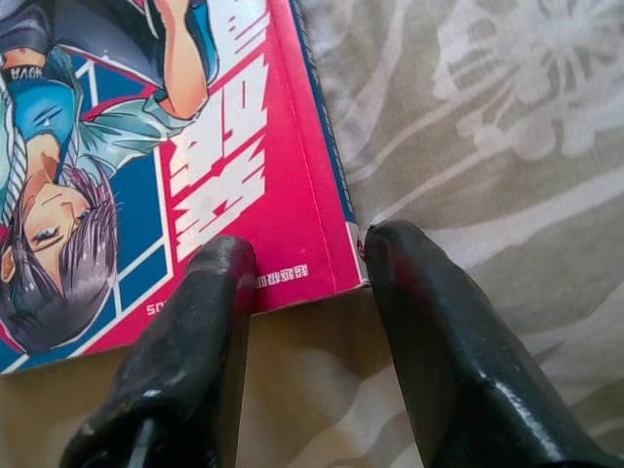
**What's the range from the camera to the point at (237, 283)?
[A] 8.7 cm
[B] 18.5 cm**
A

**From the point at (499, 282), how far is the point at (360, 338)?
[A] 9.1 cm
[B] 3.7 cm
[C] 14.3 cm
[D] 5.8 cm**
B

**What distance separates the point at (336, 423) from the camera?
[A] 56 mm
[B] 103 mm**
B

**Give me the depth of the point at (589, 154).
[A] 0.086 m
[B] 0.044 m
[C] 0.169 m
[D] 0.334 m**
A

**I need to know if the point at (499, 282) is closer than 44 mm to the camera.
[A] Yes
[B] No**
B

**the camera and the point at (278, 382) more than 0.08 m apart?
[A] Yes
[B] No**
A

